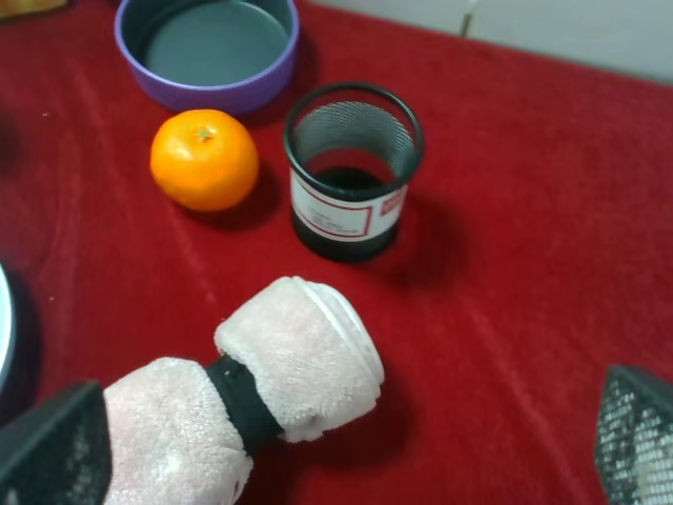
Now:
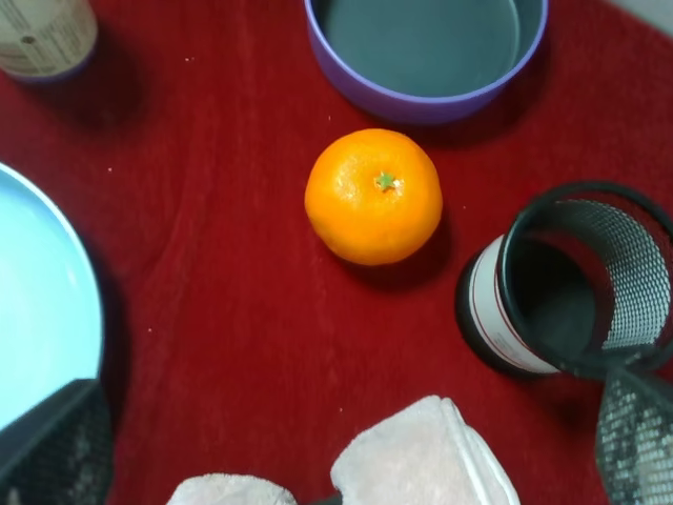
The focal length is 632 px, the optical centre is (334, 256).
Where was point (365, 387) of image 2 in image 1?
[238, 299]
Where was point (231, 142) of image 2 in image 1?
[91, 159]
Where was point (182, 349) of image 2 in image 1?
[82, 310]
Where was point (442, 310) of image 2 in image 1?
[284, 232]
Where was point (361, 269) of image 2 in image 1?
[214, 220]
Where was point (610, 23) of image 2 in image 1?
[354, 25]
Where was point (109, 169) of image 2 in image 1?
[1, 200]
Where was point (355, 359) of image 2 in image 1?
[225, 281]
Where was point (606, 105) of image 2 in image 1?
[366, 74]
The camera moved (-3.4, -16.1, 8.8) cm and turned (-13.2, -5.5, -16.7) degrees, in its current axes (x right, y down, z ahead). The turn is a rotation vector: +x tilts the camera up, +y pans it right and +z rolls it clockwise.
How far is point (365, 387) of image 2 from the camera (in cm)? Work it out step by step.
In image 1: (238, 299)
Lens distortion: small
Corrected for the turn = (238, 299) rotated by (13.2, 5.5, 16.7) degrees = (311, 134)
Disparity in y = 134 - 387 = -253 px
Pixels from centre = 134 - 256 = -122 px
Depth = (focal length * move down - pixels from centre * move ahead) / disparity = (632 * (-16.1) - (-122) * 8.8) / (-253) = (-10175.2 - (-1073.6)) / (-253) = -9101.6 / (-253) = 36.0 cm
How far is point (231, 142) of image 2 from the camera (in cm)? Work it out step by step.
In image 1: (91, 159)
Lens distortion: small
Corrected for the turn = (91, 159) rotated by (13.2, 5.5, 16.7) degrees = (203, -53)
Disparity in y = -53 - 142 = -195 px
Pixels from centre = -53 - 256 = -309 px
Depth = (focal length * move down - pixels from centre * move ahead) / disparity = (632 * (-16.1) - (-309) * 8.8) / (-195) = (-10175.2 - (-2719.2)) / (-195) = -7456 / (-195) = 38.2 cm
